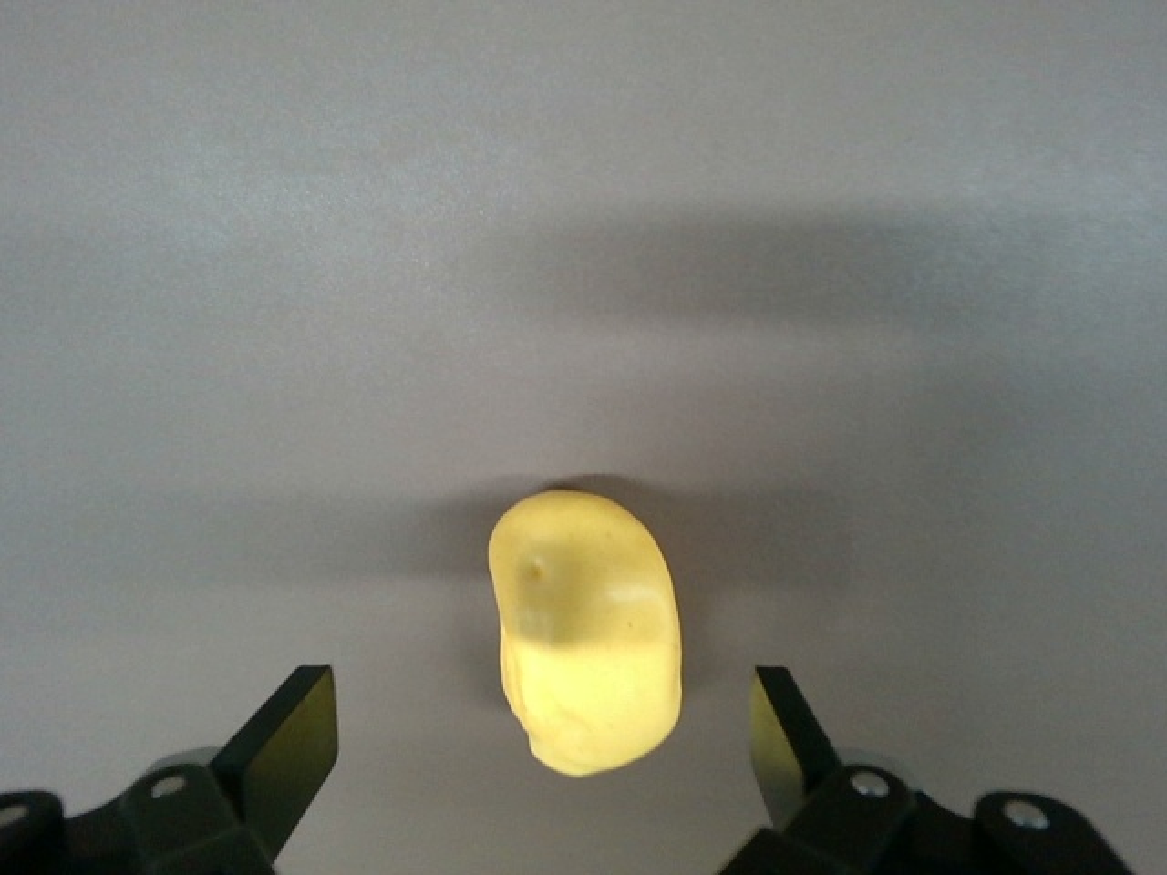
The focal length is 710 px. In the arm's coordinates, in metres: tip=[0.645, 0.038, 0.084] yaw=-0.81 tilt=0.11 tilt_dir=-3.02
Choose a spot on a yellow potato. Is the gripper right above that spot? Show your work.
Yellow potato: pixel (586, 600)
Where the gripper would land: (556, 660)
Gap right in the image ≈ 0.007 m
Gap up in the image ≈ 0.016 m
Image right, in the arm's axes = (cos(yaw), sin(yaw)) = (cos(-0.81), sin(-0.81)) = (0.689, -0.724)
Image up, in the arm's axes = (-sin(yaw), cos(yaw)) = (0.724, 0.689)
Move = gap right × image right + gap up × image up = 0.007 × (0.689, -0.724) + 0.016 × (0.724, 0.689) = (0.016, 0.006) m
Goal = tip + move = (0.645, 0.038) + (0.016, 0.006) = (0.661, 0.044) m
Distance to move = √(0.016² + 0.006²) = 0.017 m
Lined up (within 0.02 m)? 0.017 < 0.02, so yes
